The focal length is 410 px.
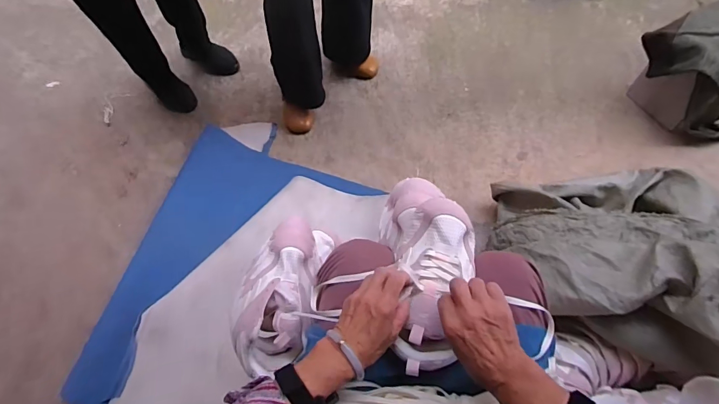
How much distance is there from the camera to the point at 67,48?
169.7 centimetres

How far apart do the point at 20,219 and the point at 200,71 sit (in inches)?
29.62

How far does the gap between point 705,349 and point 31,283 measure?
1559mm

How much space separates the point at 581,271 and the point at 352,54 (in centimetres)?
99.3

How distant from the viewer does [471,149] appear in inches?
49.00

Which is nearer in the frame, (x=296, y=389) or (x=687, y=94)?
(x=296, y=389)

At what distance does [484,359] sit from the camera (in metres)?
0.436

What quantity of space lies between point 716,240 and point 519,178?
46.7 centimetres

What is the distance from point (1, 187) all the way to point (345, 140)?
109.5cm

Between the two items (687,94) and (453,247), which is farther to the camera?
(687,94)

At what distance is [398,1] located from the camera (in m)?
1.653

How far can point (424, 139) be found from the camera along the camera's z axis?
1.283 m

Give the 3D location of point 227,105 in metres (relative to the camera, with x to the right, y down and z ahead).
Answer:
(-0.450, -0.330, 1.418)

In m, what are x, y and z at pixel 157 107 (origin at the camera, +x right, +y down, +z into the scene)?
(-0.715, -0.334, 1.468)

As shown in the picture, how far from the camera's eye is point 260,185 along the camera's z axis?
125.7cm

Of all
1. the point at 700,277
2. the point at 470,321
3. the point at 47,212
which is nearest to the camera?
the point at 470,321

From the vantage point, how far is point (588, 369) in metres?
0.788

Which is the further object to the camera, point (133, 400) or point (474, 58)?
point (474, 58)

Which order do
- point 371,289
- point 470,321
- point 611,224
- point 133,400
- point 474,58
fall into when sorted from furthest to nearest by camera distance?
point 474,58, point 133,400, point 611,224, point 371,289, point 470,321

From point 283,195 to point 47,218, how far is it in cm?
74.7

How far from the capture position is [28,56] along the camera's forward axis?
1660 millimetres

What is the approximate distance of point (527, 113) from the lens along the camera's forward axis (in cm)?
129.5

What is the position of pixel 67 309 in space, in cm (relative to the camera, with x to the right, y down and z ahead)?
(-77.7, 28.7, 110.4)
